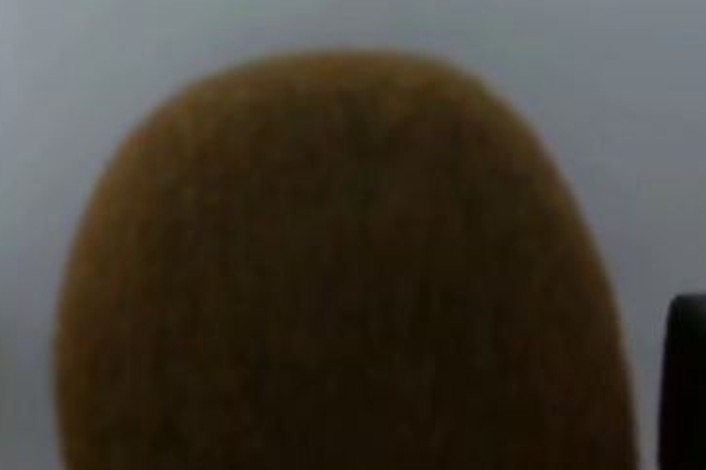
**Question:** Tell me the end-effector-frame translation to the kiwi at pixel (323, 256). Tell me briefly.
**Answer:** Move the gripper 0.1 cm right, 2.0 cm up and 1.1 cm back.

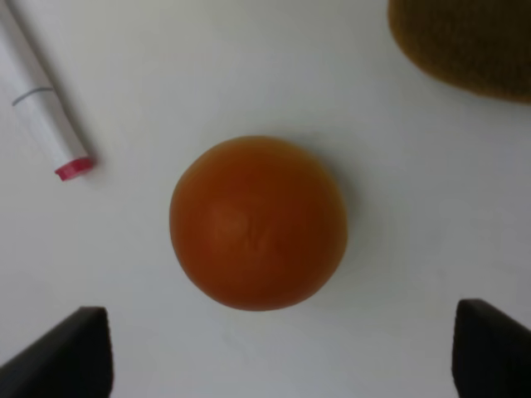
**Question:** Tell me the end-effector-frame translation to the orange-red fruit at pixel (258, 222). Tell me briefly.
**Answer:** Move the gripper 0.6 cm left, 0.7 cm up and 4.6 cm forward.

